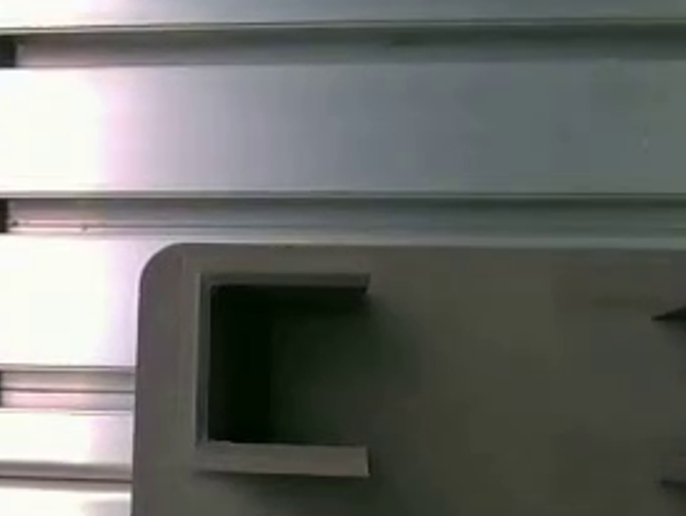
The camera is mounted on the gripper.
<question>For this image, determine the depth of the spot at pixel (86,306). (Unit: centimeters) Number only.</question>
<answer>21.5</answer>
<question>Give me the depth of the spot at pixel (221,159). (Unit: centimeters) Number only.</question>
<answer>21.9</answer>
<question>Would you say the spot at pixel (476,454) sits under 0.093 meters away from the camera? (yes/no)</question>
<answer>no</answer>
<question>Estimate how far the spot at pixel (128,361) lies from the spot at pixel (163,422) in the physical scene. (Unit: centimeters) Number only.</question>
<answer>1.8</answer>
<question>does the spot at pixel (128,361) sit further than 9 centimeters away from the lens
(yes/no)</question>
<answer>yes</answer>
